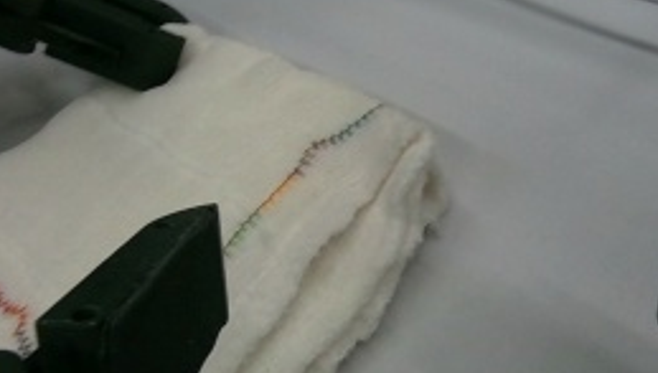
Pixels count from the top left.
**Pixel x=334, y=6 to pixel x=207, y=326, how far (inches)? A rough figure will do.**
I'd say 6 in.

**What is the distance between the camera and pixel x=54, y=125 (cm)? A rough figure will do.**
I'd say 20 cm.

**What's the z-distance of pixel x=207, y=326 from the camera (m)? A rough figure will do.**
It's roughly 0.09 m from the lens.

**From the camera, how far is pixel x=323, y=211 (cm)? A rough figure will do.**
Roughly 14 cm.

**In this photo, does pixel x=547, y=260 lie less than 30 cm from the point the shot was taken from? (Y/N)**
Y

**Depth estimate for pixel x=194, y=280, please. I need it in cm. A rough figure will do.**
It's about 9 cm away.

